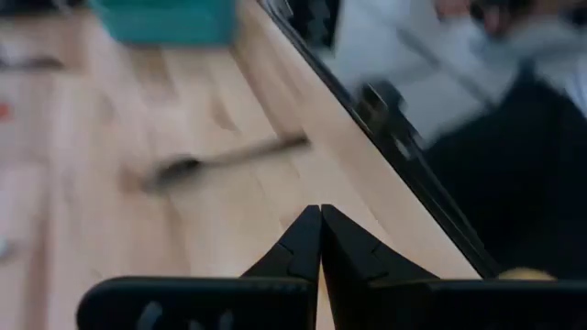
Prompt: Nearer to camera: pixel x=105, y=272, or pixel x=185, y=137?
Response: Pixel x=105, y=272.

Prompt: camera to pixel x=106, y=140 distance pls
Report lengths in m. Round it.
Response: 0.31 metres.

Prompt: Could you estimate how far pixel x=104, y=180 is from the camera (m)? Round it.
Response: 0.28 metres.

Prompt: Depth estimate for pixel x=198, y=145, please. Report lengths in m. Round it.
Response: 0.31 metres.

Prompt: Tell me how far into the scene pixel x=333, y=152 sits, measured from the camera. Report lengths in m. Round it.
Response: 0.32 metres.

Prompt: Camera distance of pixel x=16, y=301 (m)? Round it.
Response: 0.21 metres.

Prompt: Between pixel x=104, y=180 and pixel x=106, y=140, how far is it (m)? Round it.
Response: 0.05 metres.

